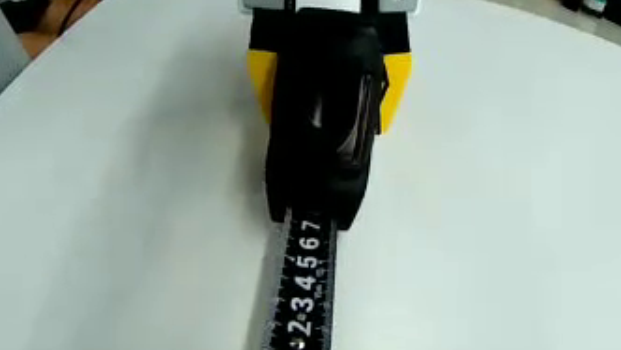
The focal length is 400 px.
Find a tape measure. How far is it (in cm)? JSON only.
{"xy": [298, 332], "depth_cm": 12.7}
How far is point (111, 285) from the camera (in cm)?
16.1
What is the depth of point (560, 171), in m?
0.24
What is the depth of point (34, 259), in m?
0.16
